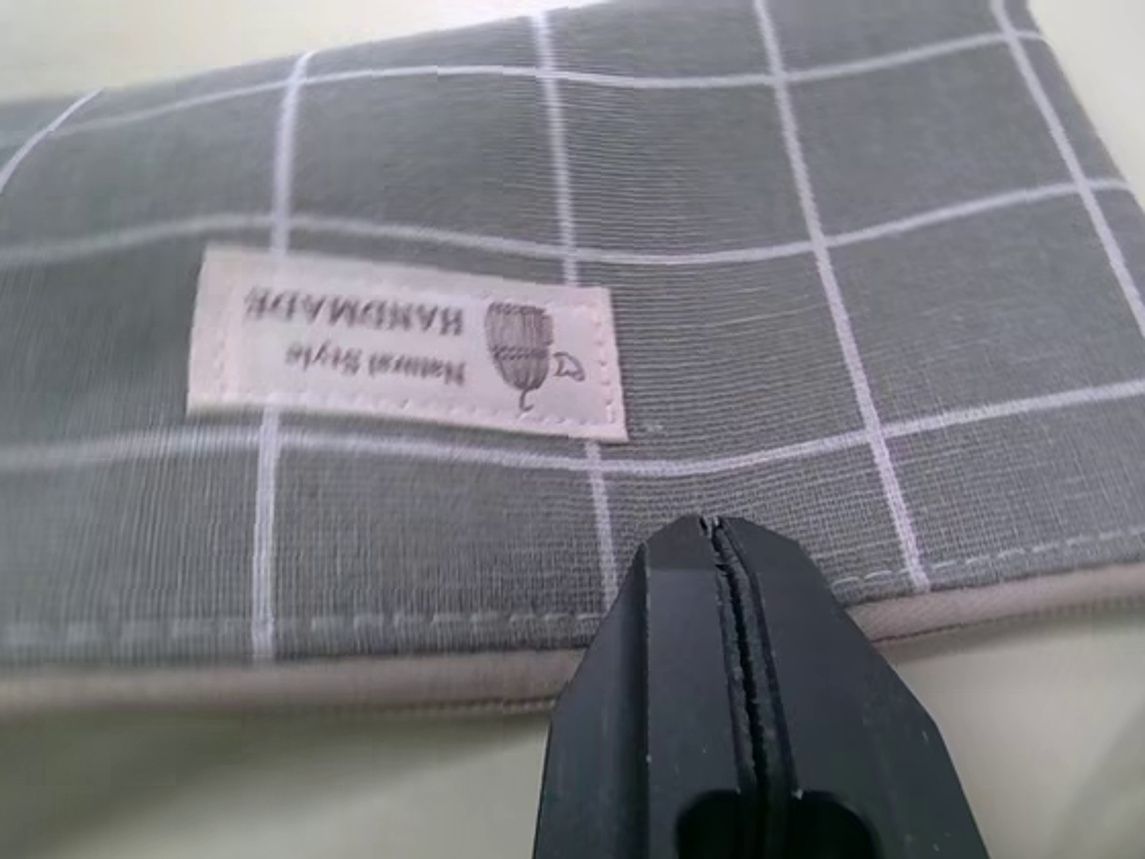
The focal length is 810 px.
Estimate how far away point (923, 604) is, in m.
0.094
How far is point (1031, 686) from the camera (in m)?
0.096
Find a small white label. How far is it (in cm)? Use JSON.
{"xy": [399, 342], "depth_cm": 10.2}
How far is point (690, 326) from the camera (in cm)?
11.0
